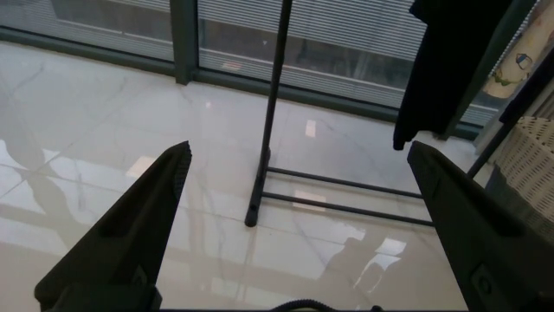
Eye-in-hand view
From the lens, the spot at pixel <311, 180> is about 1.15 metres away.
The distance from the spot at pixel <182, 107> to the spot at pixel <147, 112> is 0.16 metres.
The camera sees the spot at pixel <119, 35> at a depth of 1.64 metres.
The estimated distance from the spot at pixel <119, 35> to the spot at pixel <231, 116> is 0.89 metres.
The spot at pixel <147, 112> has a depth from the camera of 1.34 metres.
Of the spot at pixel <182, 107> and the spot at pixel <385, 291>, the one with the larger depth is the spot at pixel <182, 107>.
